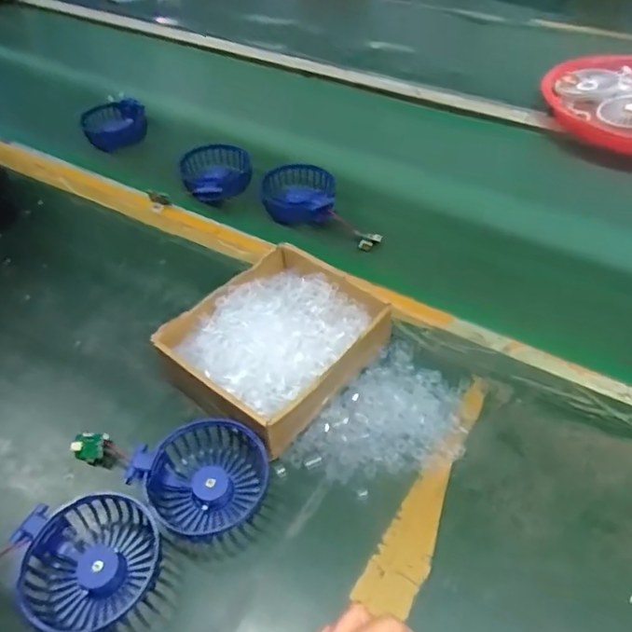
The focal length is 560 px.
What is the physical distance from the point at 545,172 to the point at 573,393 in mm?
469

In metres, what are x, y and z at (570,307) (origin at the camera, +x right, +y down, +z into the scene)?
(0.392, -0.014, 0.858)

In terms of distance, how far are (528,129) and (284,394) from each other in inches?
23.92

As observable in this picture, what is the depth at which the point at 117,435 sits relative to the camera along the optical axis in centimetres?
47.1

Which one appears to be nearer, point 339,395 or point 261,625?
point 261,625

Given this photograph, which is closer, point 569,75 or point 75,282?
point 75,282

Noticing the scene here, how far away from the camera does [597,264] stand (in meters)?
0.827

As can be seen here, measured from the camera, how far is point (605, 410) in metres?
0.457

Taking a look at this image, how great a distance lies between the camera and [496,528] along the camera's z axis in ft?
1.322

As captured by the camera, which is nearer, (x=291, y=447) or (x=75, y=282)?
(x=291, y=447)

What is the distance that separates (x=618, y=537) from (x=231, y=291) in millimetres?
357

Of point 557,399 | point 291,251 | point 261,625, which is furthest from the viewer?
point 291,251

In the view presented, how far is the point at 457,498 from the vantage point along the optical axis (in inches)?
16.54

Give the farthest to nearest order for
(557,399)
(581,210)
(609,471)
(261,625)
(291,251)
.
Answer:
(581,210), (291,251), (557,399), (609,471), (261,625)

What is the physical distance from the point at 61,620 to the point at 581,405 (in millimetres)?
419

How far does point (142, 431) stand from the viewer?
0.471 meters

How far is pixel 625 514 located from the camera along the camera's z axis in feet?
1.320

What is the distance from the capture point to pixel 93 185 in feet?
2.224

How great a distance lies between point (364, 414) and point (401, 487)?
0.215ft

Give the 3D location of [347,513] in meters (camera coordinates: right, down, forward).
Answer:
(0.023, 0.148, 0.418)

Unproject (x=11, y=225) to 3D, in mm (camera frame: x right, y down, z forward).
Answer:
(-353, -105, 648)

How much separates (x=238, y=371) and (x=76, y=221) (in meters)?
0.355

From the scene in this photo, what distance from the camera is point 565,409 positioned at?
0.459 metres
